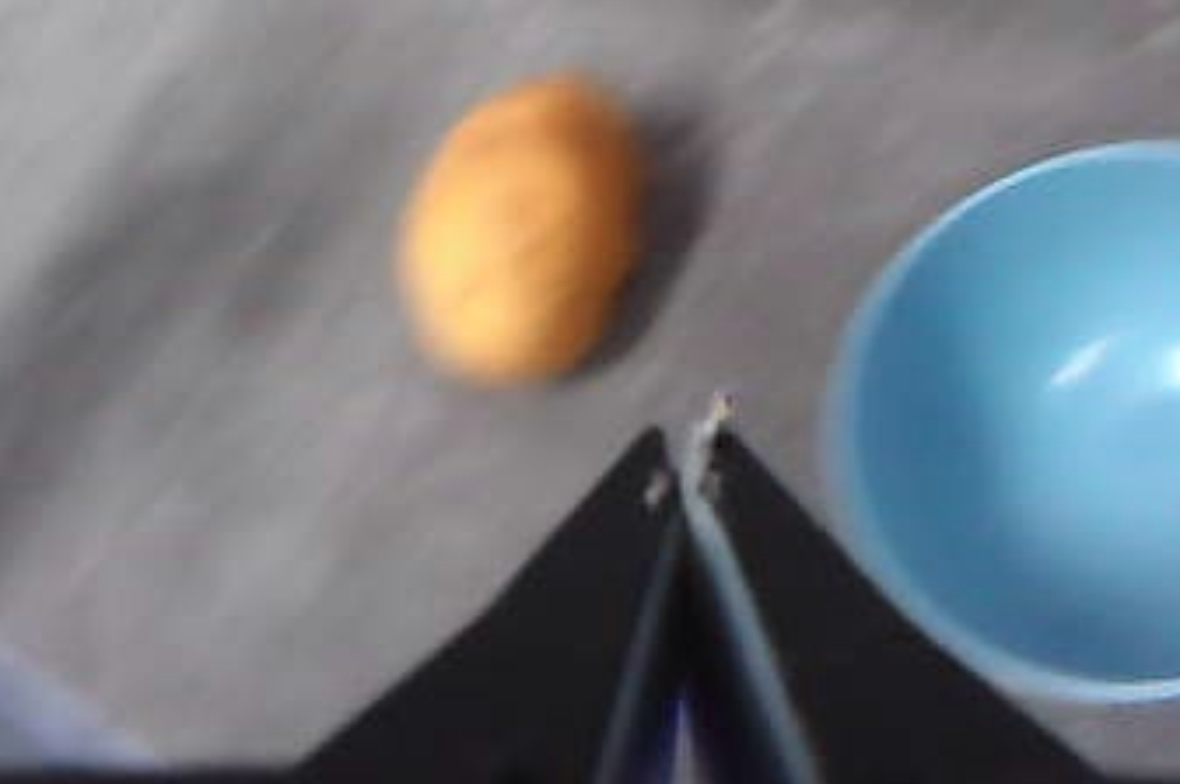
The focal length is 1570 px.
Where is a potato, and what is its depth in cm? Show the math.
Pixel: (523, 222)
Edges: (460, 372), (587, 83)
Span in pixels = √((587 − 460)² + (372 − 83)²) = 316 px
Actual span ≈ 9.2 cm
Depth = focal length × actual span ÷ span in pixels = 1570 × 9.2 ÷ 316 = 45.7 cm
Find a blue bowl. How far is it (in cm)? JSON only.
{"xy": [1143, 393], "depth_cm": 37.4}
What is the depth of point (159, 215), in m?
0.61
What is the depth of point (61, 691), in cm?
49.9
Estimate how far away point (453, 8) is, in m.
0.59
